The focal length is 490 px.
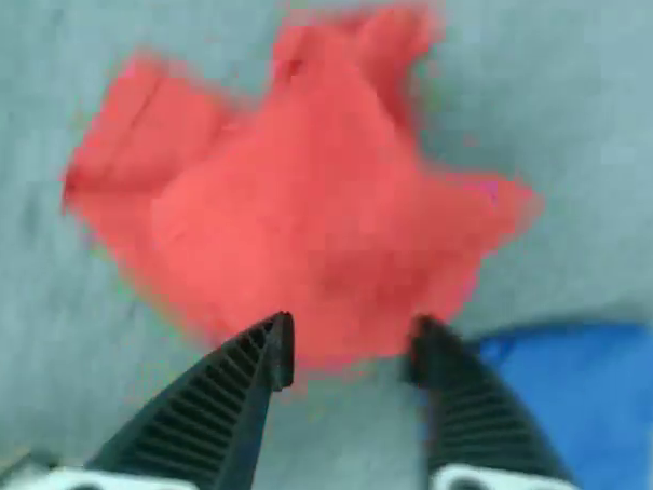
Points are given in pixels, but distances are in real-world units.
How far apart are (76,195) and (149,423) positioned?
199mm

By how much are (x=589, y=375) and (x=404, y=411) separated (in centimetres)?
11.4

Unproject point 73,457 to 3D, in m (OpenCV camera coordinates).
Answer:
(-0.138, 0.116, 0.267)

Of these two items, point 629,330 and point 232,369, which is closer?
point 232,369

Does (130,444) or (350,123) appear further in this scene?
(350,123)

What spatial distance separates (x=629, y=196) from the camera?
31.5cm

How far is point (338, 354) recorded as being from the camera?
0.938 ft

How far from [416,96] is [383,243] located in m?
0.088

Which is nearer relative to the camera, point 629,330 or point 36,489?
point 36,489

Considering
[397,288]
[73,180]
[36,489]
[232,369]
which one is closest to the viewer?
[36,489]

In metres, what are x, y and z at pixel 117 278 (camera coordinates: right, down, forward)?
(-0.111, 0.018, 0.261)

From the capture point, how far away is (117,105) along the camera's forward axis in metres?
0.253

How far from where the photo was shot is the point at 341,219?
27.1 cm

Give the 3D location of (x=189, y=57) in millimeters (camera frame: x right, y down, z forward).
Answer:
(-71, -98, 258)

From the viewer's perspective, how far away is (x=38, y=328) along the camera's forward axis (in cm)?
25.7

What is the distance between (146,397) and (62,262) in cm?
8.5

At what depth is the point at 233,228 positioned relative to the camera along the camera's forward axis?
26.5cm

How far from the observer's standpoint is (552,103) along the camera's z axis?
11.78 inches

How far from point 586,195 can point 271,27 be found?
21.8 cm

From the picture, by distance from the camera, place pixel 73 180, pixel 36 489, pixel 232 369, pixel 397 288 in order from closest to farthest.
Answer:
pixel 36 489 < pixel 232 369 < pixel 73 180 < pixel 397 288

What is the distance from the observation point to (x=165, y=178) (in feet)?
0.856

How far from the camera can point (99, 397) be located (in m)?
0.266

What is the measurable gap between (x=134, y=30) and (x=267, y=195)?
106 millimetres
